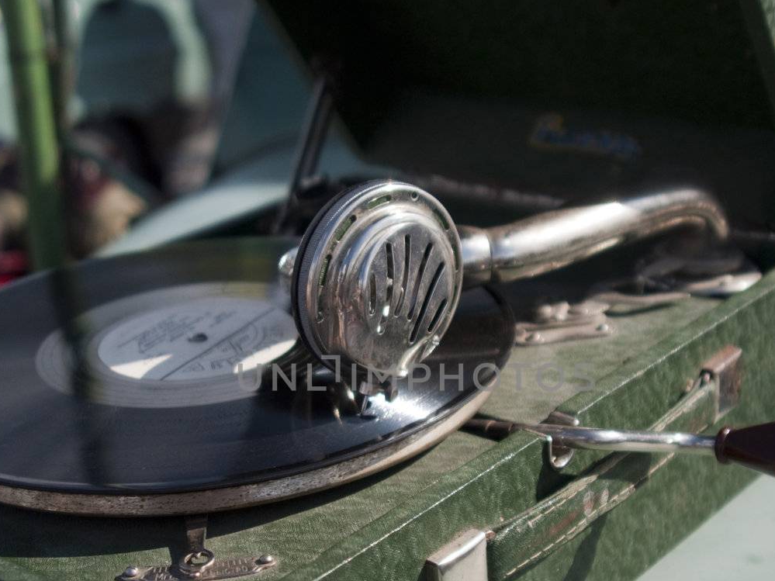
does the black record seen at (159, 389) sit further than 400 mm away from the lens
yes
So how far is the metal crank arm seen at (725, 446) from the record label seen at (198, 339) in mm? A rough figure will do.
245
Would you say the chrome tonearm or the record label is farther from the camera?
record label
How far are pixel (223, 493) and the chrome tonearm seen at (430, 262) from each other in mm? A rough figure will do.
117
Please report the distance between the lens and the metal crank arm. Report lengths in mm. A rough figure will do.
670
